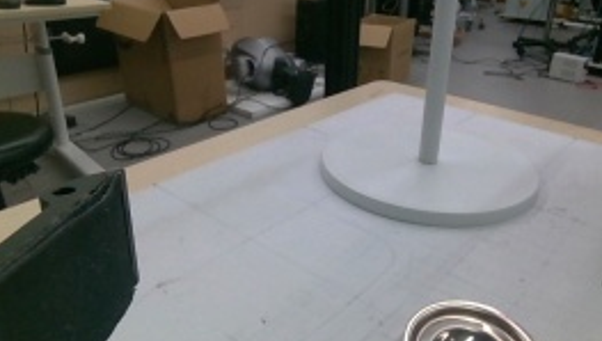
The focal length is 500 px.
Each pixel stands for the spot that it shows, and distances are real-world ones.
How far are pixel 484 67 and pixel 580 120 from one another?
3.440ft

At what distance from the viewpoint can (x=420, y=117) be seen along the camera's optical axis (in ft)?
2.047

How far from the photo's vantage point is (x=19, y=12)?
4.398 feet

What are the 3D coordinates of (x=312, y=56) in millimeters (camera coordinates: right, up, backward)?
(81, 772, -3349)

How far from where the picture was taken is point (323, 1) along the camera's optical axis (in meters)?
3.179

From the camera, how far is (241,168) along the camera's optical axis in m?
0.494

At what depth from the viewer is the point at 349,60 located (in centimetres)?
151.2

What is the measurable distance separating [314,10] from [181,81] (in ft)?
4.297

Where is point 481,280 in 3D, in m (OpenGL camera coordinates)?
(0.125, -0.076, -0.338)

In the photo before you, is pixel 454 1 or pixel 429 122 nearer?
pixel 454 1

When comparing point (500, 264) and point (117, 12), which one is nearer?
point (500, 264)

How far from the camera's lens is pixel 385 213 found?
41.0cm

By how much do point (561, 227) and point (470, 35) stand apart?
4.209 meters

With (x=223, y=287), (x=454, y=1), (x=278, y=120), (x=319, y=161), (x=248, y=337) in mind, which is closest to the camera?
(x=248, y=337)

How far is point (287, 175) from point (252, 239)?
0.112 meters

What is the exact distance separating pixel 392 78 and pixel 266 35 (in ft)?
3.064

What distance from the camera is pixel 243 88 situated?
2.666m

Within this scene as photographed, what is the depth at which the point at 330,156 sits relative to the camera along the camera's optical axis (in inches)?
19.20

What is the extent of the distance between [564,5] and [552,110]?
2218 mm

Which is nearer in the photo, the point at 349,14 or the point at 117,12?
the point at 349,14

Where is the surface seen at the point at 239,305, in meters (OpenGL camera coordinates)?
(-0.039, -0.085, -0.317)

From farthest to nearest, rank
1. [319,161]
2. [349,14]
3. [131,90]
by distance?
[131,90], [349,14], [319,161]

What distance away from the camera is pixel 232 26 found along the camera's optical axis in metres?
3.053
